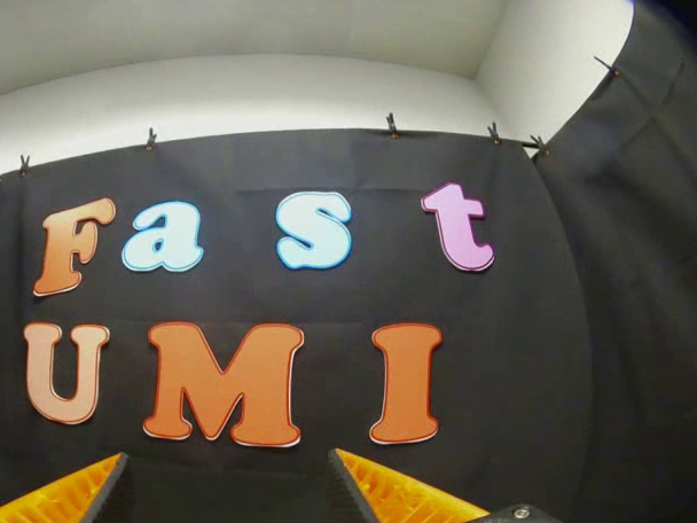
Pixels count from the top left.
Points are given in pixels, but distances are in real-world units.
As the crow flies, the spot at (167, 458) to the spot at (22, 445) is 422 mm.
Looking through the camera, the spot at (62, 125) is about 1658 mm away.
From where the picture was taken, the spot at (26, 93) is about 1782 mm away.
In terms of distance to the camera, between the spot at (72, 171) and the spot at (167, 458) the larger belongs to the spot at (72, 171).
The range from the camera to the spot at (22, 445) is 543 mm.
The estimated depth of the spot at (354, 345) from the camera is 776 mm.
